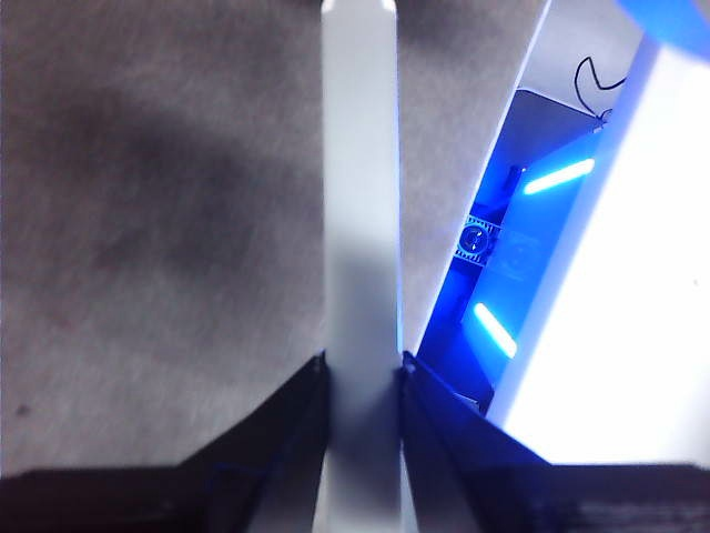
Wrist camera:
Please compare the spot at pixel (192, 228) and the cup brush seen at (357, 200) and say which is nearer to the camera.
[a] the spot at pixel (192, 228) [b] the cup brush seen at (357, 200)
b
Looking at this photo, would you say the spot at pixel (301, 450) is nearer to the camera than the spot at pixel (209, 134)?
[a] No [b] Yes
b
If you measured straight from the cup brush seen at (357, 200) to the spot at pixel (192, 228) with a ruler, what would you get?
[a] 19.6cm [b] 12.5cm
b
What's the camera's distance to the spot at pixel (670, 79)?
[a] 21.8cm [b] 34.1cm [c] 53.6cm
a
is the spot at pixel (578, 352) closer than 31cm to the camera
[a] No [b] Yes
b
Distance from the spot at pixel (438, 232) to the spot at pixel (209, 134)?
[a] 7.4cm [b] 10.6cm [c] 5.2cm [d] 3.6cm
b
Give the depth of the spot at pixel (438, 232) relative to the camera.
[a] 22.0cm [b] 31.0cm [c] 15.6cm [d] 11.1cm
a
